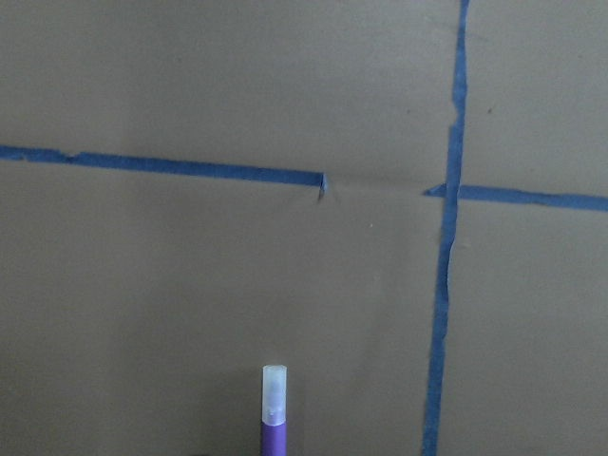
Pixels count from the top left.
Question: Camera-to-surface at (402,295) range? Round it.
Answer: It's 30 centimeters away.

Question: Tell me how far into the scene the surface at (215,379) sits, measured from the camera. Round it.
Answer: About 30 centimeters from the camera.

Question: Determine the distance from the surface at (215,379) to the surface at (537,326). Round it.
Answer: Best guess: 22 centimeters.

